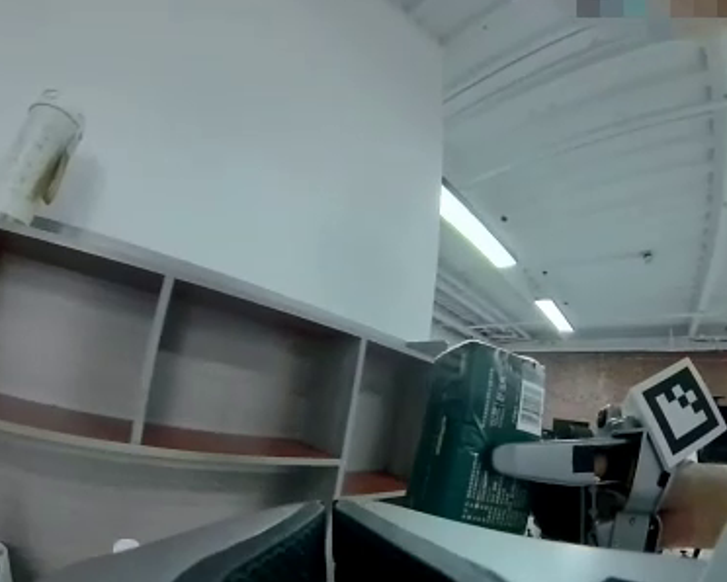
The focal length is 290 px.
Of the two, the spot at pixel x=192, y=469 and the spot at pixel x=380, y=252, which one is farther back?
The spot at pixel x=380, y=252 sits farther back.

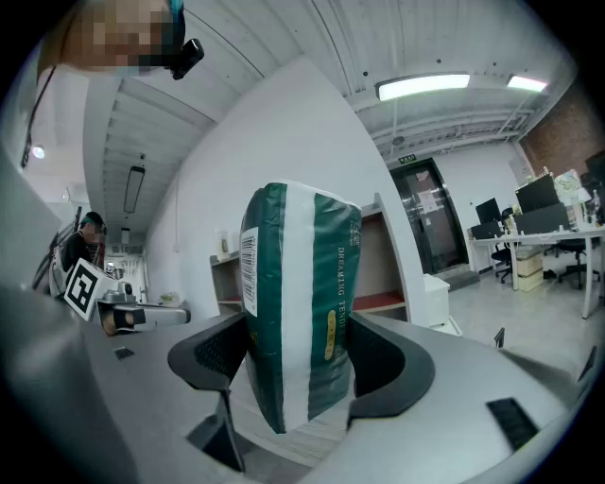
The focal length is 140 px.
Of the two, the spot at pixel x=225, y=138 and the spot at pixel x=419, y=181, which one is farther back?
The spot at pixel x=419, y=181 sits farther back.

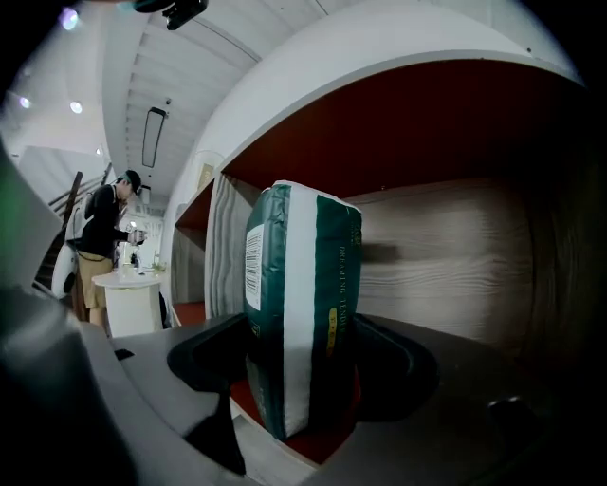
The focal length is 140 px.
Of the two, the spot at pixel x=201, y=283 and the spot at pixel x=315, y=109, which one is farther back?
The spot at pixel x=201, y=283 sits farther back.

